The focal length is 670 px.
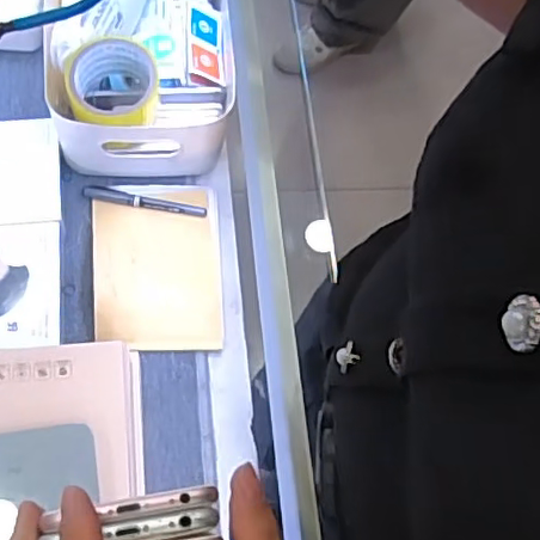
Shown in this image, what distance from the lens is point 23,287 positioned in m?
0.633

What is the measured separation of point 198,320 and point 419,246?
1.575 feet

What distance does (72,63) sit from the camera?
643 millimetres

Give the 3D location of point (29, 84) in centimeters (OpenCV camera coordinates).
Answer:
(-29.5, -22.7, 77.9)

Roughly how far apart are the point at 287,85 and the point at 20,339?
1.141m

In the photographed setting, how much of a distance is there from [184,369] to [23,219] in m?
0.227

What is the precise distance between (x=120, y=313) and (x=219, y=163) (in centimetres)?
22.0

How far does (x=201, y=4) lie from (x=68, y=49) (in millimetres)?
207

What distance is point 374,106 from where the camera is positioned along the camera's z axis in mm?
1697

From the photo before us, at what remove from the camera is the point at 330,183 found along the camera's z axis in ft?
5.462

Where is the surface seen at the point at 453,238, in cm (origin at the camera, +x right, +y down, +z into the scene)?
(5.3, -1.0, 21.2)

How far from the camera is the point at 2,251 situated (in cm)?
64.7

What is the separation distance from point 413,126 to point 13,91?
3.809 feet

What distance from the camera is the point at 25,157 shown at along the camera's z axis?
0.697 m

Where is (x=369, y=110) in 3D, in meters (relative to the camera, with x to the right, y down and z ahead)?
(0.234, -0.392, 1.696)

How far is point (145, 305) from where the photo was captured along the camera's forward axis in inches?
26.62

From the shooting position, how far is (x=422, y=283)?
0.222 metres

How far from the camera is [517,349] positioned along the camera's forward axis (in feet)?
0.602
